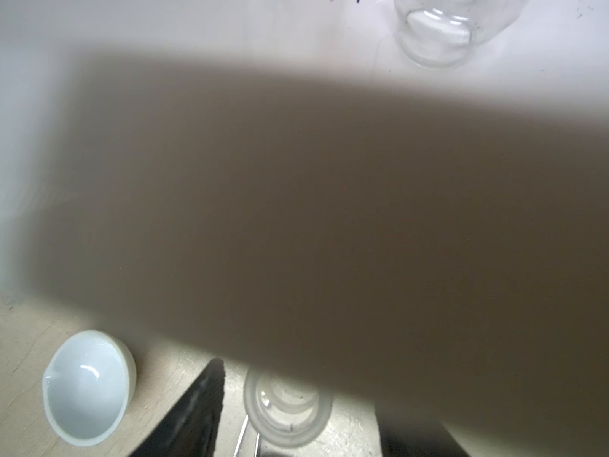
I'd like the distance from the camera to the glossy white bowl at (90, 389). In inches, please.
6.9 inches, roughly.
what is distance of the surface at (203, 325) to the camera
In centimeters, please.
Roughly 18.2 centimeters from the viewpoint.
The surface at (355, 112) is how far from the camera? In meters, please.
Looks like 0.182 meters.
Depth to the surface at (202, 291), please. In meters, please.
Around 0.184 meters.
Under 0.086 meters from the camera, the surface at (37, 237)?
No
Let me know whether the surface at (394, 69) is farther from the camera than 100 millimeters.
Yes
